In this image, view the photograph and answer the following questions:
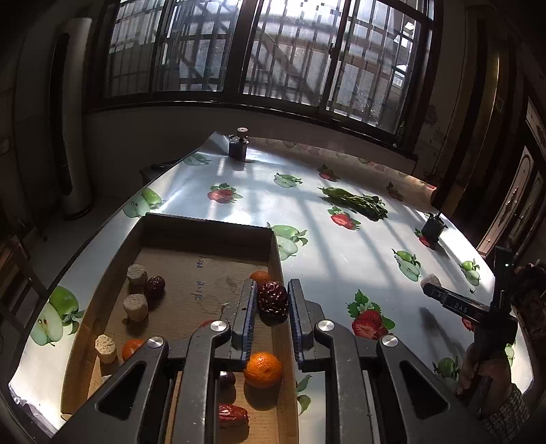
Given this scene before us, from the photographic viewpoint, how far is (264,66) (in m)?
1.08

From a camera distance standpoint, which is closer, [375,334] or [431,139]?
[375,334]

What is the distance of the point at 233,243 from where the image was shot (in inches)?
12.14

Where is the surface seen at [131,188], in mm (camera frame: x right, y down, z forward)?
(-1191, -353, 1473)

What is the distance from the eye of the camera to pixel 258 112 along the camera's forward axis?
1.13 m

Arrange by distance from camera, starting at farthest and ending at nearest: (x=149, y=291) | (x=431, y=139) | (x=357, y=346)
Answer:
(x=431, y=139)
(x=149, y=291)
(x=357, y=346)

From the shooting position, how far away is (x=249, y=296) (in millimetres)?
99

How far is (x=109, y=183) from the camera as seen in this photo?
4.713ft

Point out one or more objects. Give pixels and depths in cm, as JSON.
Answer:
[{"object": "orange", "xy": [263, 370], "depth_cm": 15.1}, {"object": "dark red date", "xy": [272, 301], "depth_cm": 10.8}, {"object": "cardboard box", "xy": [208, 225], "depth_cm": 29.4}, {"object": "table", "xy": [341, 246], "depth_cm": 36.6}]

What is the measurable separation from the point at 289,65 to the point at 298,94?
0.723 ft

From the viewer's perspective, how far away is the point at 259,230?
0.30 metres

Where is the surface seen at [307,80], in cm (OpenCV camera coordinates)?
(23.3, -98.5, 111.6)

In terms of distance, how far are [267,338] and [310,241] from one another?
195 millimetres

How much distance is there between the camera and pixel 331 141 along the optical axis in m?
1.21

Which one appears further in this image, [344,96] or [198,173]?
[344,96]

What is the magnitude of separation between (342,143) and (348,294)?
1.18 m

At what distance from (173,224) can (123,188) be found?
1684 millimetres

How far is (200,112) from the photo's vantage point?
1.13 metres
